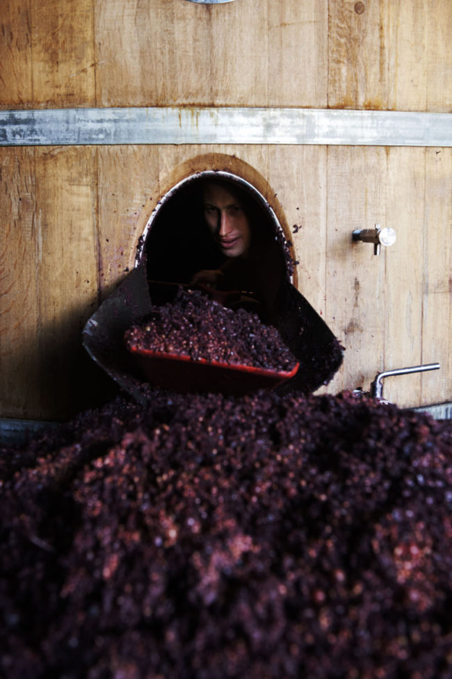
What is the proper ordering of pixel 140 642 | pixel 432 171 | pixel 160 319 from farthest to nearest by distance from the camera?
pixel 432 171
pixel 160 319
pixel 140 642

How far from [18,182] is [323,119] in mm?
1145

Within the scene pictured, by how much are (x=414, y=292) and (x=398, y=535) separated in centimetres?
141

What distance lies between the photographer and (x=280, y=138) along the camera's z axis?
2062 mm

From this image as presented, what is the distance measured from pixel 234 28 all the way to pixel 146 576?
1837mm

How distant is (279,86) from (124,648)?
1860mm

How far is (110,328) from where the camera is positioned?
2027 mm

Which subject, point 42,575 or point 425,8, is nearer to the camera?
point 42,575

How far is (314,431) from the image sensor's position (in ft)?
4.66

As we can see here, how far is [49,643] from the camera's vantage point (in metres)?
0.86

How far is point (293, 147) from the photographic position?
208 cm

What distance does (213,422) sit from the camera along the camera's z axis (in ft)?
4.66

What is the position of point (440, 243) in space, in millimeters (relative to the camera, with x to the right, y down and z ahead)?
(854, -382, 2266)

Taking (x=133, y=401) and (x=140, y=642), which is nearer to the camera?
(x=140, y=642)

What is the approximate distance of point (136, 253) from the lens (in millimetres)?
2117

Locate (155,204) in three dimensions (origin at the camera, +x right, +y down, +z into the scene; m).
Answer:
(-0.26, -0.49, 2.07)

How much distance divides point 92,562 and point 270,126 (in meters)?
1.62

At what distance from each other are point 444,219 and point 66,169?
1.46 m

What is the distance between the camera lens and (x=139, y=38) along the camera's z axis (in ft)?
6.57

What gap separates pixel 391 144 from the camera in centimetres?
215

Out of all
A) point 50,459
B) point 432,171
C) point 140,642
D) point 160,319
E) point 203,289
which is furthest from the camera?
point 203,289

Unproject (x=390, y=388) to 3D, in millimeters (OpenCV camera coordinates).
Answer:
(656, 194, 2270)
